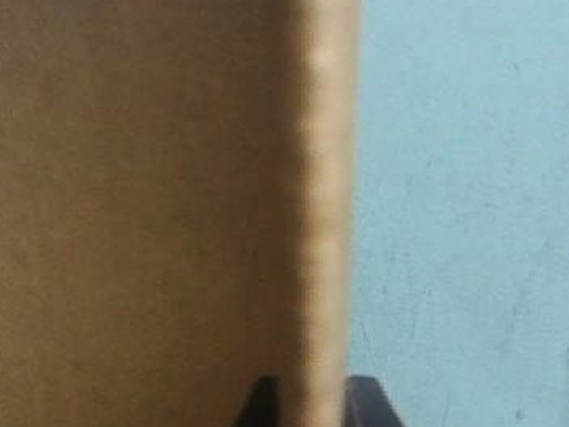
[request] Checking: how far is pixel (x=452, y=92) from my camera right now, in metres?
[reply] 0.401 m
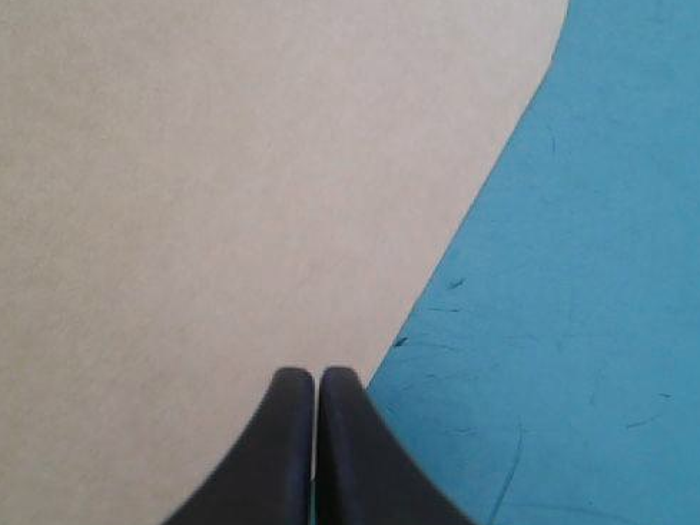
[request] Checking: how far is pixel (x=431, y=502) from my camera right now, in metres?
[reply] 0.081 m
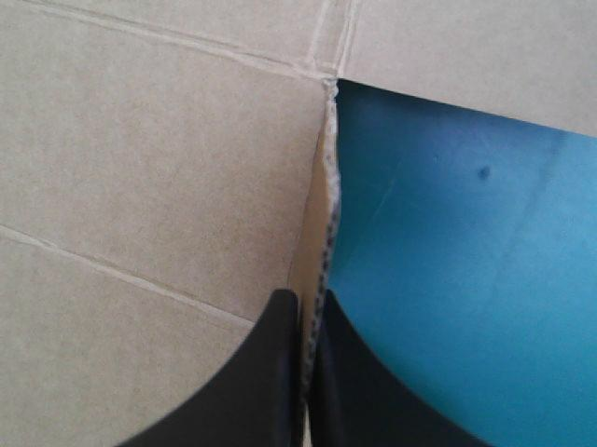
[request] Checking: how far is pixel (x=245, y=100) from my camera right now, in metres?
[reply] 0.193 m
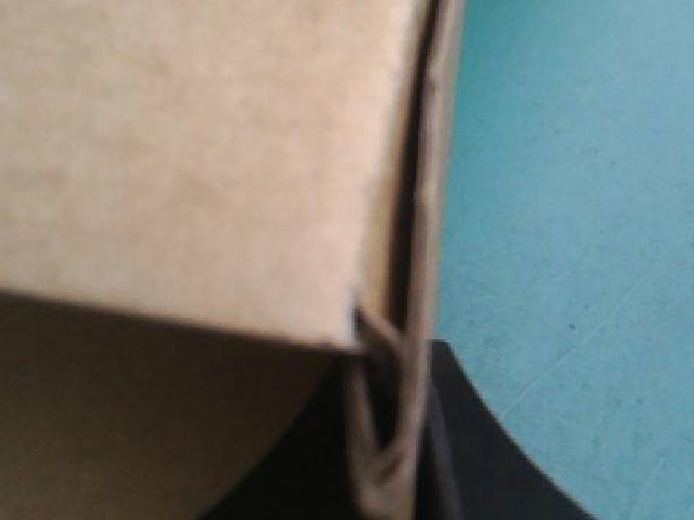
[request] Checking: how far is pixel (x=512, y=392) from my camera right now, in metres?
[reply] 0.241 m
